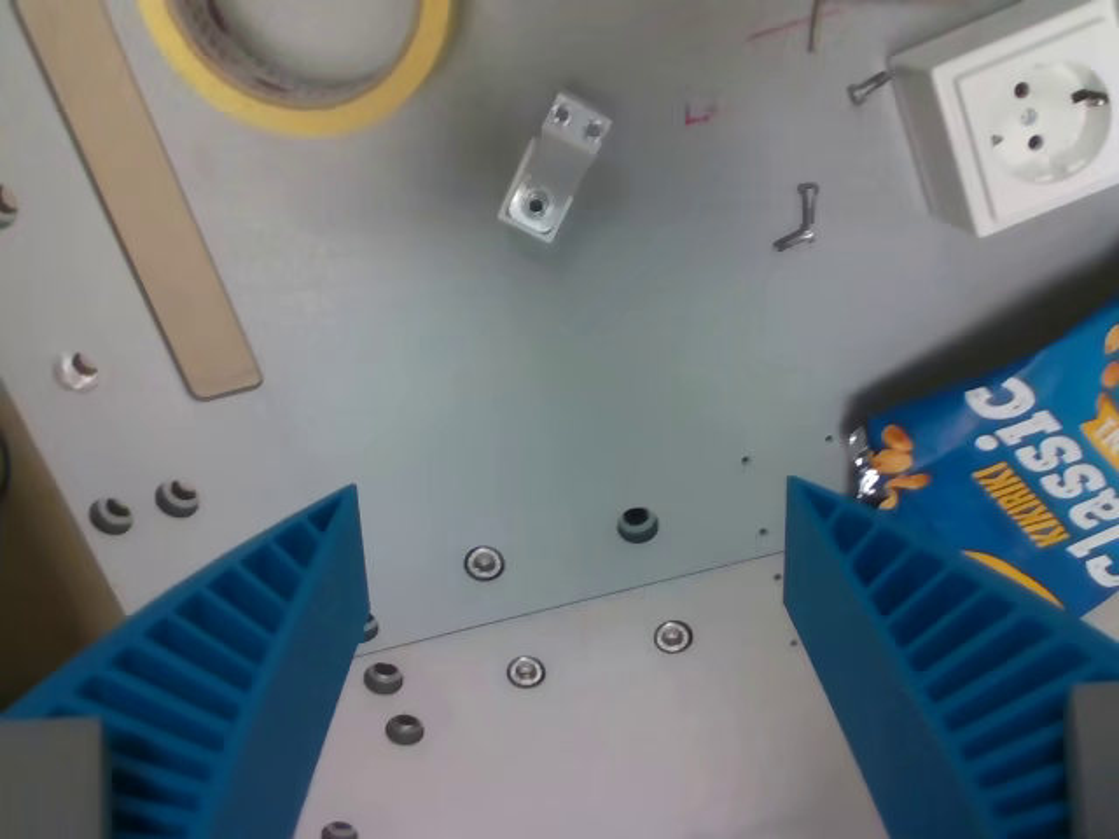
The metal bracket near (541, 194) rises three centimetres from the table.
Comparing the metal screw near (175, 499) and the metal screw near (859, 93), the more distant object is the metal screw near (175, 499).
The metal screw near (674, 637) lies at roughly forty-nine centimetres from the camera.
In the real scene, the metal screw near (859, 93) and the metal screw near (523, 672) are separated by twenty-nine centimetres, point to point.
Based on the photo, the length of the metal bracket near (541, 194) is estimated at five centimetres.
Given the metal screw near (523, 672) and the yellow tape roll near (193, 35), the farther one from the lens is the metal screw.
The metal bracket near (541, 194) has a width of two centimetres.
